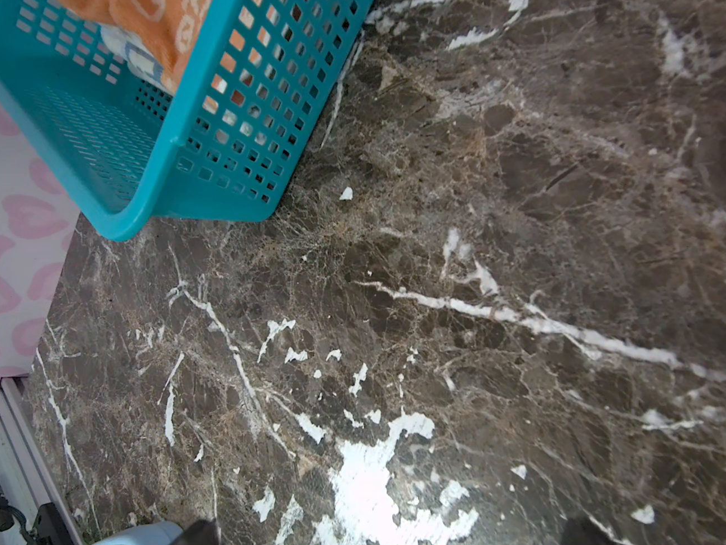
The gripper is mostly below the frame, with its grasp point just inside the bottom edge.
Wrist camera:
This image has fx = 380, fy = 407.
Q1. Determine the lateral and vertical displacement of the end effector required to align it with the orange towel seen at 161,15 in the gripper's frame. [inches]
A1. Go 6.5 in left and 6.1 in up.

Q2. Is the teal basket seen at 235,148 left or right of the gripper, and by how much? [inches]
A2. About 3.5 in left, I think.

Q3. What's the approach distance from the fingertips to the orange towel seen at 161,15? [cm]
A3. About 28.8 cm along the axis.

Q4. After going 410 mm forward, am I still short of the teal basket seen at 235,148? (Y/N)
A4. N.

